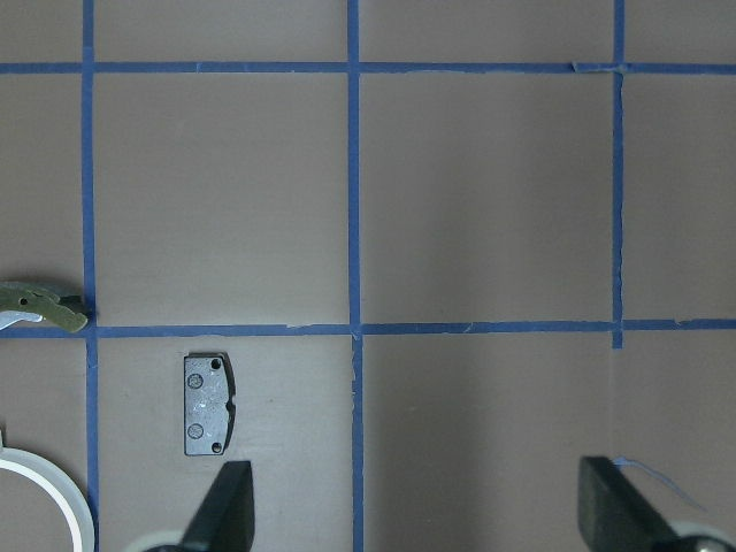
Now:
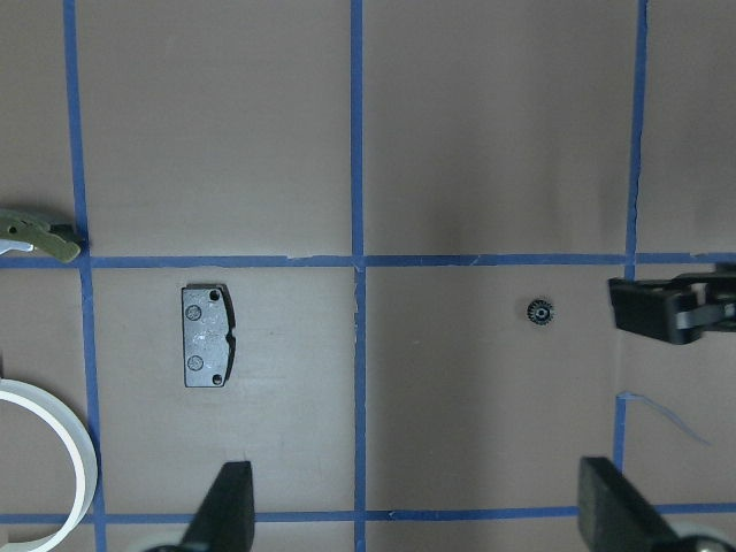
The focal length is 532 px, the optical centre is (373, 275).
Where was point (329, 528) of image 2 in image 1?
out of view
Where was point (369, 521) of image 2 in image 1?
out of view
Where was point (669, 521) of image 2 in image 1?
on the gripper
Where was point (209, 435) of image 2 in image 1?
hidden
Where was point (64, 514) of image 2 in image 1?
out of view
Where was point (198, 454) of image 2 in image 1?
hidden
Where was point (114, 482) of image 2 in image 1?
out of view
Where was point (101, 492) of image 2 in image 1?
out of view
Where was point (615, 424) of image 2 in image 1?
hidden
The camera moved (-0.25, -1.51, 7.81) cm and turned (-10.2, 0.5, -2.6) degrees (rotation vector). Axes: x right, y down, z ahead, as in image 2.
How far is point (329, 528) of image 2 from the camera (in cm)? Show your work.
Match in image 1: out of view, so can't triangulate
Estimated depth: about 45.5 cm
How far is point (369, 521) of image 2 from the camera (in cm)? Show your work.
Match in image 1: out of view, so can't triangulate
Estimated depth: about 45.5 cm
